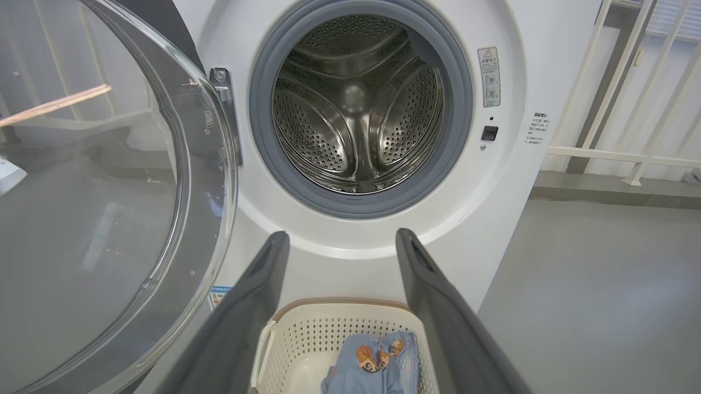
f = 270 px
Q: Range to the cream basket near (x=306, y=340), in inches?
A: Around 20.4 in
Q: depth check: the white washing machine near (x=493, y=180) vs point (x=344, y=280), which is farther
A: Point (x=344, y=280)
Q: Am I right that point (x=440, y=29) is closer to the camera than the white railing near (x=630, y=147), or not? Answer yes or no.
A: Yes
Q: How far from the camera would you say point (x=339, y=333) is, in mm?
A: Around 524 mm
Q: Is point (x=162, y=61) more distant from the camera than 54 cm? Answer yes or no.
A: No
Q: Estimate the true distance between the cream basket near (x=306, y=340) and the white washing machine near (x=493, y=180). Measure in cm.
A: Around 44.3 cm
